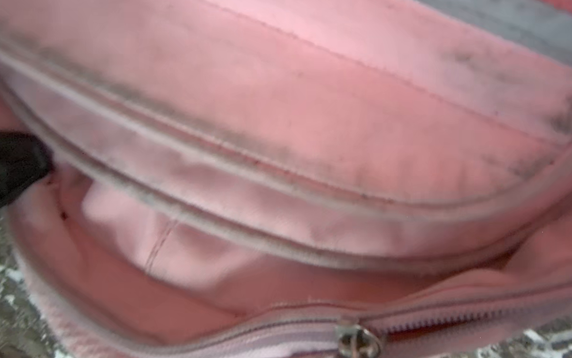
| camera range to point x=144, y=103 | 10.9 cm |
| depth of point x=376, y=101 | 9.4 cm |
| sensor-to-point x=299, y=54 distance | 9.9 cm |
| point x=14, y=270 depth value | 21.8 cm |
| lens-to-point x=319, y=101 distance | 9.7 cm |
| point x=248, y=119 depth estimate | 10.1 cm |
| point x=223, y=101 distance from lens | 10.3 cm |
